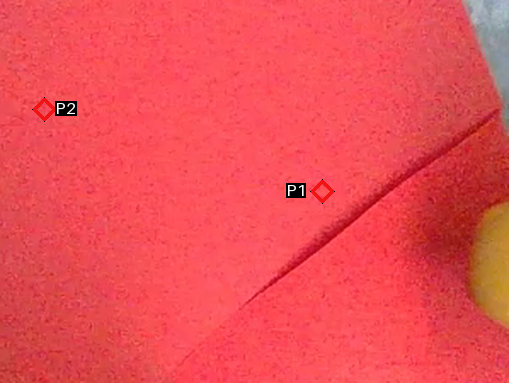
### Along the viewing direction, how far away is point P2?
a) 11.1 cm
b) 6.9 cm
b

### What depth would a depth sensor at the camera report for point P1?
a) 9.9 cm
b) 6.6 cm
a

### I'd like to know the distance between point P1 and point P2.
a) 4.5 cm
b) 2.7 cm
a

